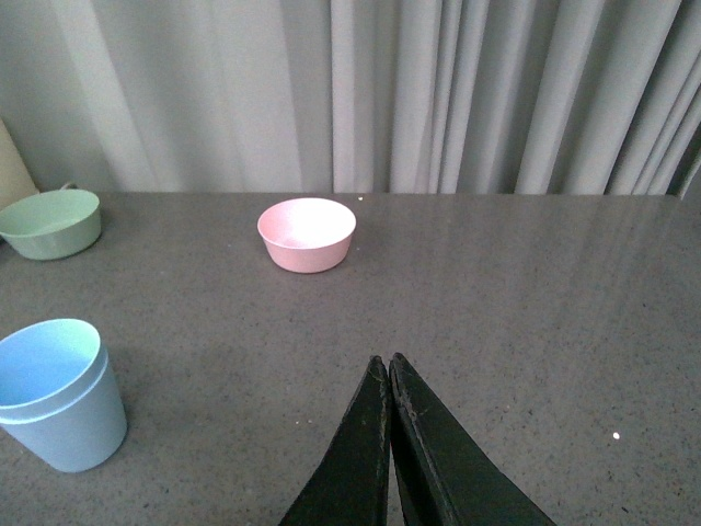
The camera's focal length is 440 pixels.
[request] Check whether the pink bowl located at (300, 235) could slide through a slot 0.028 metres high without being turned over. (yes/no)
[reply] No.
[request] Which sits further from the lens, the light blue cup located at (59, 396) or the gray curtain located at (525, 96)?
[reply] The gray curtain.
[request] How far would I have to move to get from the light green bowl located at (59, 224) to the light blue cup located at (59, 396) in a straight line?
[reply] About 0.426 metres.
